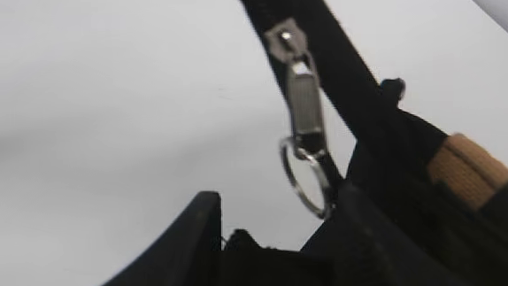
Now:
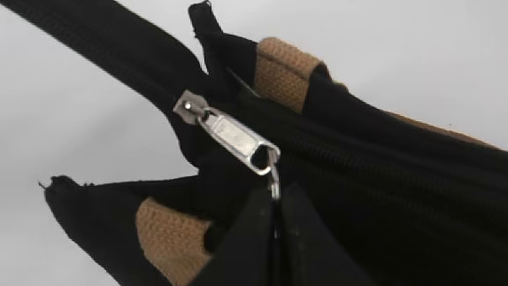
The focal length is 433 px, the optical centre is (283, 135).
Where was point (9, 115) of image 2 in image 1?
[95, 99]
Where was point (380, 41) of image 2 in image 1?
[482, 140]
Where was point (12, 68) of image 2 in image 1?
[111, 54]
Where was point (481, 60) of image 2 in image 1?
out of view
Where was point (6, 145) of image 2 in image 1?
[85, 128]
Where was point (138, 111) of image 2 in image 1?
[223, 134]
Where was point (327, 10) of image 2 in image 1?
[434, 92]
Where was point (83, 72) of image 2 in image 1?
[179, 79]
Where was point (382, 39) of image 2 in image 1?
[485, 139]
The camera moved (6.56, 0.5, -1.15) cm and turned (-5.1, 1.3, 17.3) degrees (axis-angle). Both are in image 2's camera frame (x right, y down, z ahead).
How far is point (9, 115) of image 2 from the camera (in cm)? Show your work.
Same point in image 1: (95, 99)
Lens distortion: small
Without the rotation = (95, 99) rotated by (5.1, -1.3, -17.3) degrees = (74, 120)
Disparity in x = 74 − 9 = 65 px
Pixels from centre = 74 − 283 = -209 px
Depth = (focal length × move right − pixels from centre × move ahead) ÷ disparity = (433 × 6.56 − (-209) × (-1.15)) ÷ 65 = (2840.48 − 240.35) ÷ 65 = 2600.13 ÷ 65 = 40.0 cm
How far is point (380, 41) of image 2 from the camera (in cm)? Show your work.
Same point in image 1: (482, 140)
Lens distortion: small
Without the rotation = (482, 140) rotated by (5.1, -1.3, -17.3) degrees = (459, 44)
Disparity in x = 459 − 380 = 79 px
Pixels from centre = 459 − 283 = 176 px
Depth = (focal length × move right − pixels from centre × move ahead) ÷ disparity = (433 × 6.56 − 176 × (-1.15)) ÷ 79 = (2840.48 − (-202.4)) ÷ 79 = 3042.88 ÷ 79 = 38.5 cm
